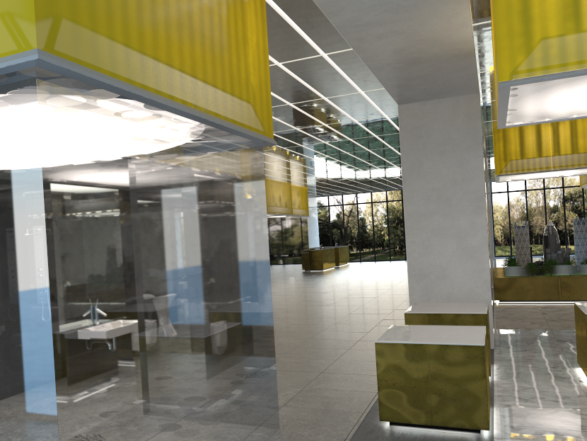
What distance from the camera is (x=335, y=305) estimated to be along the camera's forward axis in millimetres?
22558

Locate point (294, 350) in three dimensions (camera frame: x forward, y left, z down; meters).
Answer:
(13.92, 0.01, 2.96)

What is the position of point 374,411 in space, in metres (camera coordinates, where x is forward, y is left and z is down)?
(9.10, -1.13, 2.77)

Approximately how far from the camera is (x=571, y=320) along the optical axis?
17.5 m

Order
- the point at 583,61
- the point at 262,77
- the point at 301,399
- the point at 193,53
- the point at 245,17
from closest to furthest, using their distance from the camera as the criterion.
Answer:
the point at 193,53 → the point at 583,61 → the point at 245,17 → the point at 262,77 → the point at 301,399

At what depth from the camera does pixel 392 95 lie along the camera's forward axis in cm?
1320

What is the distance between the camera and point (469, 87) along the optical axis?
13.2 metres

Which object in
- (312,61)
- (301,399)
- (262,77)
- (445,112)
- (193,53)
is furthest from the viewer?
(445,112)

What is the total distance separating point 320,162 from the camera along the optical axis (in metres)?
28.9

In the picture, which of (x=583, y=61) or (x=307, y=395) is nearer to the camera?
(x=583, y=61)

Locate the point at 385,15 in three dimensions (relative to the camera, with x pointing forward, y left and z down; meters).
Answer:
(8.32, -1.13, -2.62)

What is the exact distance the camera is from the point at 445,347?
8.10 meters

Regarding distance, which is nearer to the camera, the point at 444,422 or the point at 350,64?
the point at 444,422

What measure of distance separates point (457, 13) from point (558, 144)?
13595mm

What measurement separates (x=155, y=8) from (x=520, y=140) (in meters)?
17.8

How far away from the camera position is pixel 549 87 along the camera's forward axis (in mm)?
7847

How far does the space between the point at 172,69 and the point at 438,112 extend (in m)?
9.45

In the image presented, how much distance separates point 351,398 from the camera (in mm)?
9788

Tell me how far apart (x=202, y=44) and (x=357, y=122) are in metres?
13.4

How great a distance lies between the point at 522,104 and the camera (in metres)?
8.78

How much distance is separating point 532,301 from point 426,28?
48.7 feet

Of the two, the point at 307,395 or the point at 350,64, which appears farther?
the point at 350,64

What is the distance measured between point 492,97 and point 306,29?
28.5 feet
